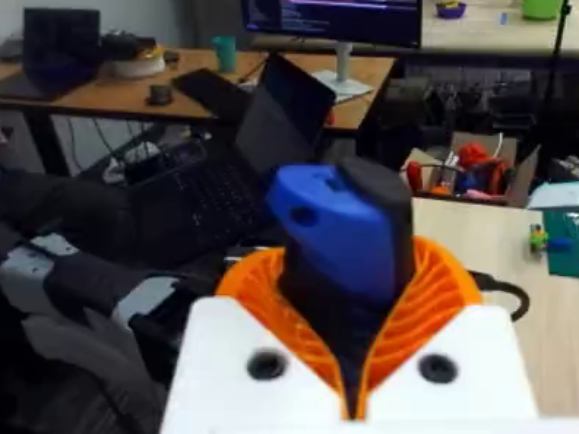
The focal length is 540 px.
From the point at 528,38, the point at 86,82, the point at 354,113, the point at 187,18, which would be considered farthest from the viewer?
the point at 187,18

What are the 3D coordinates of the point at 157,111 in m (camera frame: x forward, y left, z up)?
(1.549, 0.369, 0.297)

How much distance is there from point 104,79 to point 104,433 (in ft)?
3.68

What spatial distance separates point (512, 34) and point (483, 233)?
1760 mm

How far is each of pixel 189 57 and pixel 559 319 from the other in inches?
66.93

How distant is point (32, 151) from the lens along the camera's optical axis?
2505 mm

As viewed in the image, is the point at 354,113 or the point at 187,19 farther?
the point at 187,19

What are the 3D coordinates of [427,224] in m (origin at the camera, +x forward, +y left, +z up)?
(0.902, -0.238, -0.013)

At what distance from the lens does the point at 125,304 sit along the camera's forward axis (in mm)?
443

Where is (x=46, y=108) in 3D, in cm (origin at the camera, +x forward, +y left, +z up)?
(164.4, 71.1, 31.8)

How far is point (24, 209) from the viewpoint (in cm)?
159.2

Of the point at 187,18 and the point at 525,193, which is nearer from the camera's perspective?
the point at 525,193

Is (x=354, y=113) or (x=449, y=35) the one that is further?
(x=449, y=35)

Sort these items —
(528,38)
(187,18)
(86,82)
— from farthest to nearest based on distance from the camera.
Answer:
(187,18) → (528,38) → (86,82)

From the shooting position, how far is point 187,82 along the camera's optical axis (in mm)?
1711

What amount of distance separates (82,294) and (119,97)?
131.6 cm

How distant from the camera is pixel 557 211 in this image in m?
0.91

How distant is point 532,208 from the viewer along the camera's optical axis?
0.95 meters

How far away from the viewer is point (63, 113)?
1.63 metres

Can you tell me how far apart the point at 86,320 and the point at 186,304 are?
10.8 cm

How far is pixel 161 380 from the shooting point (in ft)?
1.45

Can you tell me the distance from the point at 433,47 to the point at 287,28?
813mm

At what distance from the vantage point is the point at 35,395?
1784mm
